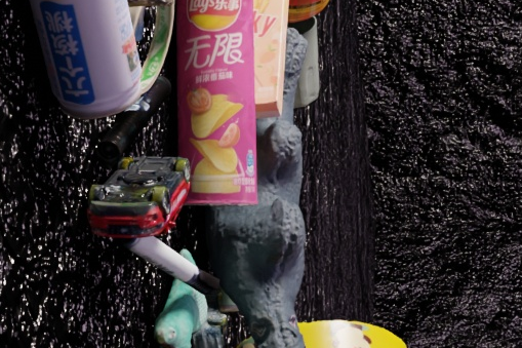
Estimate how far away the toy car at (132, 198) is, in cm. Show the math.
Opposite edges: (88, 197), (187, 197)
Physical size ≈ 6.6 cm
Size in pixels = 187 − 88 = 99 px
Focal length ≈ 940 px
Depth = focal length × physical size / size in pixels = 940 × 6.6 / 99 = 62.7 cm
